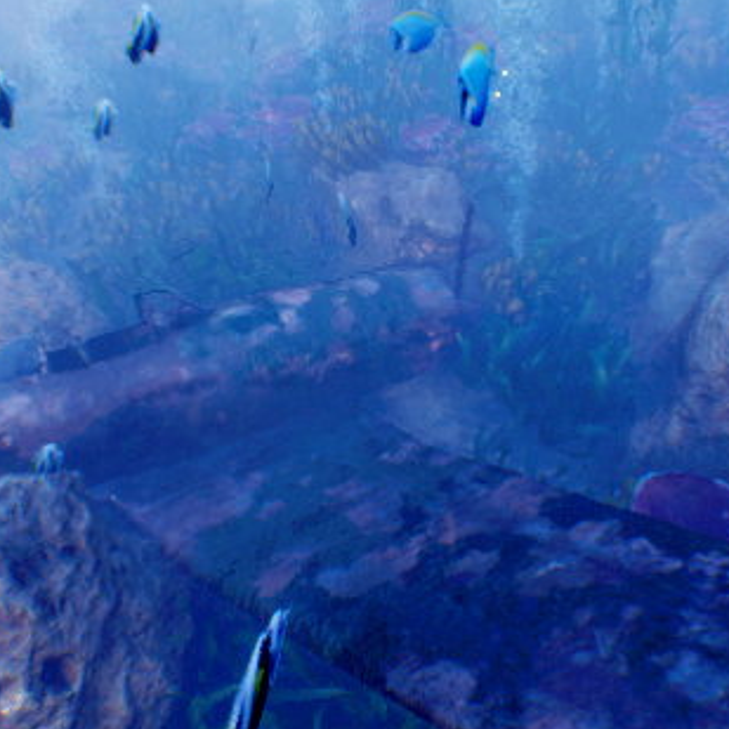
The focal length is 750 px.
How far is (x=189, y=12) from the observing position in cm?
2025

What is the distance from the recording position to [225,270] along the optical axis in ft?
33.2

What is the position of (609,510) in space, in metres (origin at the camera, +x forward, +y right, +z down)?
(5.27, 1.65, 0.95)

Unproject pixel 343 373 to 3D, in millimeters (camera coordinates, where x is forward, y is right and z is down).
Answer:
(8646, -249, 57)

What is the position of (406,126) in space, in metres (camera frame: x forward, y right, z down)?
(12.20, 0.70, -4.01)

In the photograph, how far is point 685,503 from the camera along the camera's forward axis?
640cm

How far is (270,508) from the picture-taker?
6.93 m

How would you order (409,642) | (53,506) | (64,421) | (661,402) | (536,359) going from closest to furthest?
1. (409,642)
2. (53,506)
3. (64,421)
4. (661,402)
5. (536,359)

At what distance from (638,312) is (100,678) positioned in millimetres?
7677

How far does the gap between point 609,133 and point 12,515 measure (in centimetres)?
1082

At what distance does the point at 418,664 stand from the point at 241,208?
8426 millimetres

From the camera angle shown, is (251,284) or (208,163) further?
(208,163)

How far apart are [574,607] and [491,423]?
4.15 metres

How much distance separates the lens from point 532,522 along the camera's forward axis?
5.51 meters

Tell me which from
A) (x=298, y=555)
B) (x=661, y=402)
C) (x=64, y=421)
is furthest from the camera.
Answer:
(x=661, y=402)

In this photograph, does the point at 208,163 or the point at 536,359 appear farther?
the point at 208,163

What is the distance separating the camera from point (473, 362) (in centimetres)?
908

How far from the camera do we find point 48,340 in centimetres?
923

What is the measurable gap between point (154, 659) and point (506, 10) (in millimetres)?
15581

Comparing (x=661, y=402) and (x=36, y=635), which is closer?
(x=36, y=635)

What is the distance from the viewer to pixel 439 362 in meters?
9.43

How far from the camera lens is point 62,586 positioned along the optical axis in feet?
18.1

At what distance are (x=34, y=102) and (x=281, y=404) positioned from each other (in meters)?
13.7
